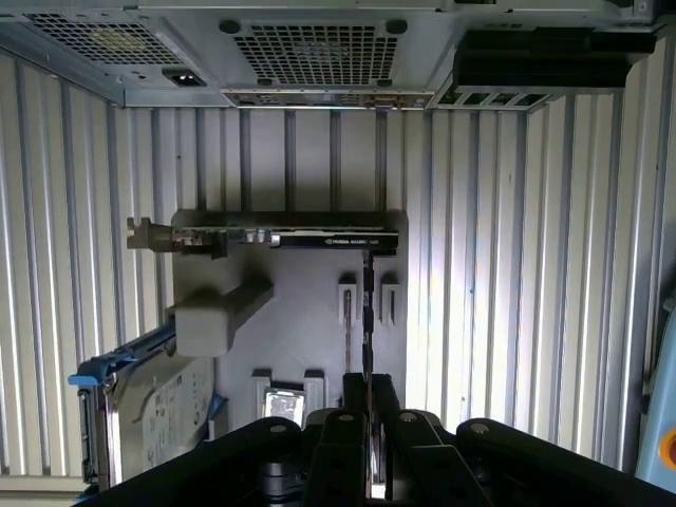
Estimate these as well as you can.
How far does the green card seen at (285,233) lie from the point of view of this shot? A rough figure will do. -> 0.29 m
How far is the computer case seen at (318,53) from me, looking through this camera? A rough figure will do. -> 0.23 m
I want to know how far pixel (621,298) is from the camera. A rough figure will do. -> 0.36 m
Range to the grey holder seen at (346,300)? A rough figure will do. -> 0.34 m
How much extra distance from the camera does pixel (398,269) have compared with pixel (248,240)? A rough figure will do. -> 0.07 m
